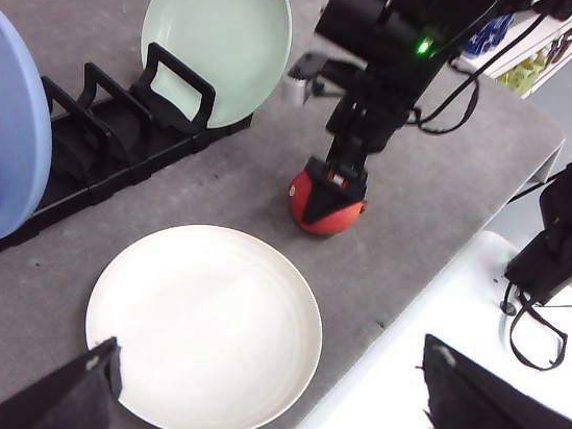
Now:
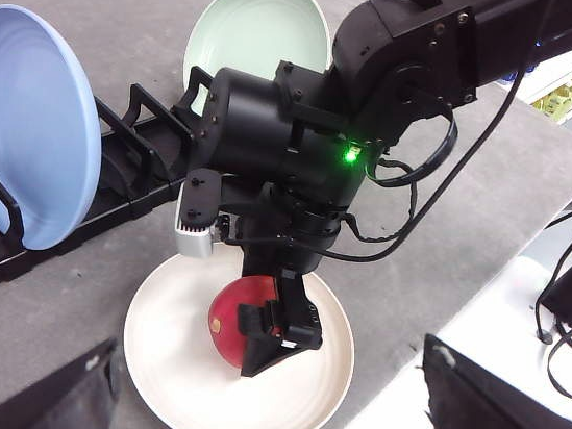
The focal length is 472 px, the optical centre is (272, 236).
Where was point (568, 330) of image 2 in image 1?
[528, 299]
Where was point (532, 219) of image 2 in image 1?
[497, 193]
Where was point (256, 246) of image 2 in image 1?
moved
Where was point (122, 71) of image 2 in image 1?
[77, 49]
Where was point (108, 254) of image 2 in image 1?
[68, 242]
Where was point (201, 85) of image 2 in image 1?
[160, 63]
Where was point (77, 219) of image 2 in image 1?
[31, 206]
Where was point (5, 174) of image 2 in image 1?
out of view
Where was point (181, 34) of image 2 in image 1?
[139, 10]
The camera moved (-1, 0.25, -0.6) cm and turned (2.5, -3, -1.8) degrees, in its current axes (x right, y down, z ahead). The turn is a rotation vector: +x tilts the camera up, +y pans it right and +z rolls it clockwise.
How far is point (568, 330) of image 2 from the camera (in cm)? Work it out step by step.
Match in image 1: (528, 299)
Lens distortion: small
With the camera's turn undone = (528, 299) rotated by (-2.5, 3, 1.8) degrees = (560, 331)
Shift in x = 560 - 568 = -8 px, too small to triangulate
Depth by eye ~ 52.3 cm
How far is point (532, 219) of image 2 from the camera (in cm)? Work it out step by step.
Match in image 1: (497, 193)
Lens distortion: small
With the camera's turn undone = (497, 193) rotated by (-2.5, 3, 1.8) degrees = (528, 220)
Shift in x = 528 - 532 = -4 px, too small to triangulate
Depth by eye ~ 66.1 cm
